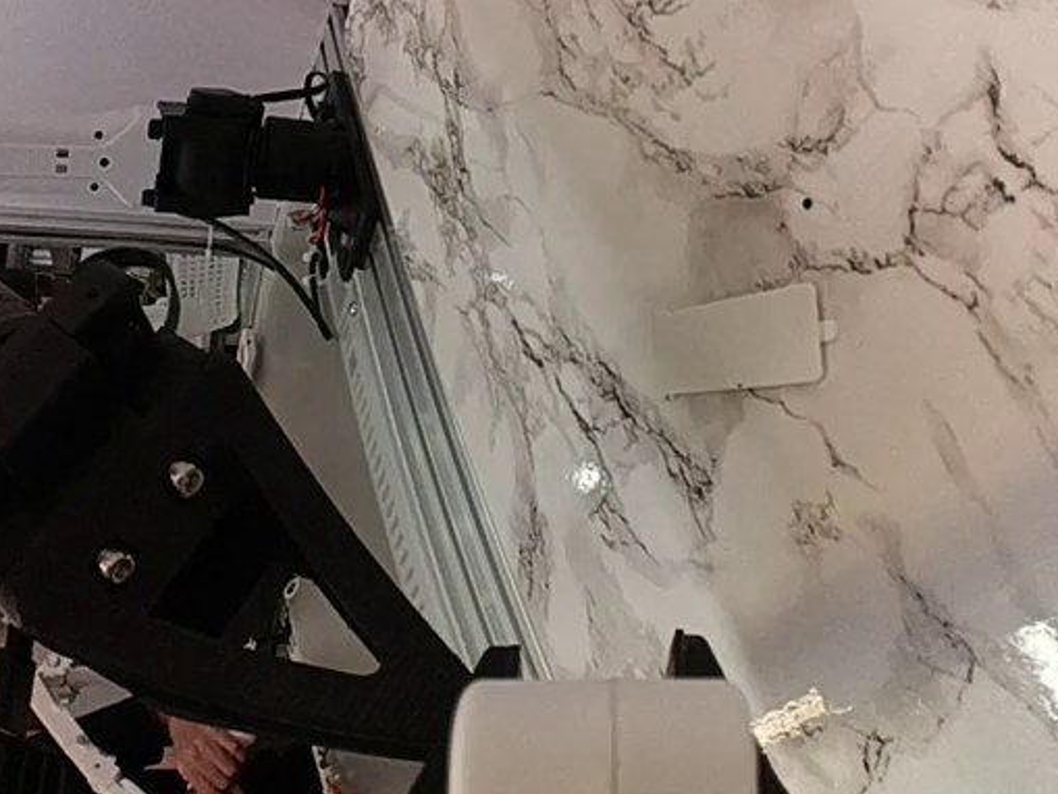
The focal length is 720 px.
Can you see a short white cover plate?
yes
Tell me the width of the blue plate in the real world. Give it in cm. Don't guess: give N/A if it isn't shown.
N/A
